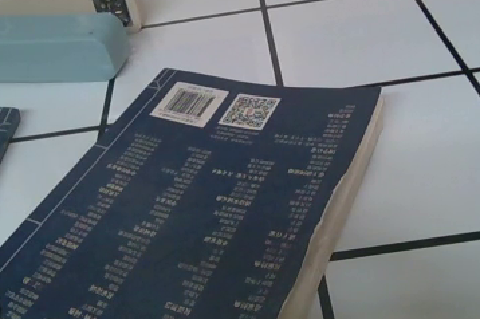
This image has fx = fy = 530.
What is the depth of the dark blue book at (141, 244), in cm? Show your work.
Real span ≈ 13.4 cm
Edge pixels: (13, 234), (326, 260)
Apparent span = √((326 − 13)² + (260 − 234)²) = 314 px
Depth = focal length × real span / apparent span = 530 × 13.4 / 314 = 22.6 cm
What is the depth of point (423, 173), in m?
0.234
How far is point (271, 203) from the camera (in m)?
0.218
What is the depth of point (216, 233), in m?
0.212
